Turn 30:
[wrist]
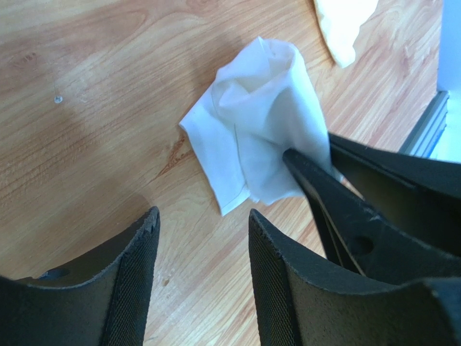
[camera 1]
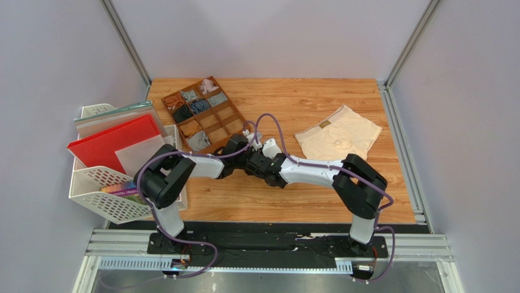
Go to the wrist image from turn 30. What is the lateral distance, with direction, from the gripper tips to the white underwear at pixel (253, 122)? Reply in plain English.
2.6 cm to the right.
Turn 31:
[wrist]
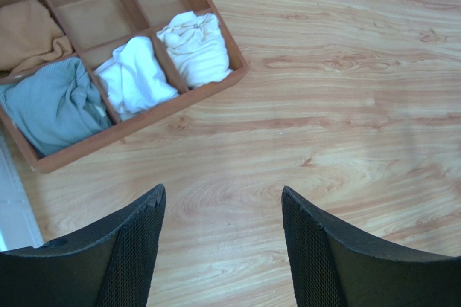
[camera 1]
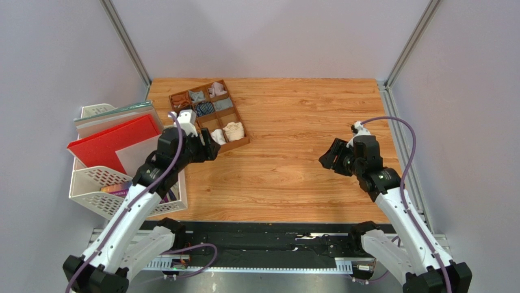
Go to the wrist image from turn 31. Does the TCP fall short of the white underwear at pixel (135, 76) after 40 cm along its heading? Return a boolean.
False
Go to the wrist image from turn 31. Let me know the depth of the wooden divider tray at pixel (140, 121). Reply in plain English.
It's 30.0 cm away.
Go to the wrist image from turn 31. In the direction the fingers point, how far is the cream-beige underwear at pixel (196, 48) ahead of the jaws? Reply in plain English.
22.2 cm from the fingertips.
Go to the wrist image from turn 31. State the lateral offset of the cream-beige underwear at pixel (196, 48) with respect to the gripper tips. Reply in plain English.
3.4 cm to the left, more or less.
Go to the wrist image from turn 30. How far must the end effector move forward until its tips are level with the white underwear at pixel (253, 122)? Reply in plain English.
Approximately 4.3 cm.
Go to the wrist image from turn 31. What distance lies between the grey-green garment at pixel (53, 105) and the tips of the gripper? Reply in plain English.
Close to 21.1 cm.
